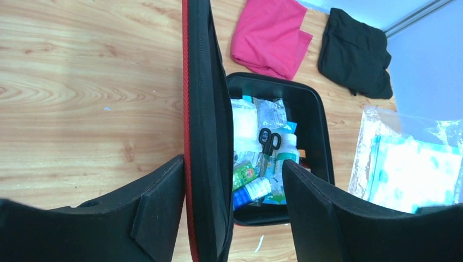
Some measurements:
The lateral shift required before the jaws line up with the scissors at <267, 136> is 6 cm right.
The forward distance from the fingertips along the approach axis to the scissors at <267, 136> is 21 cm.
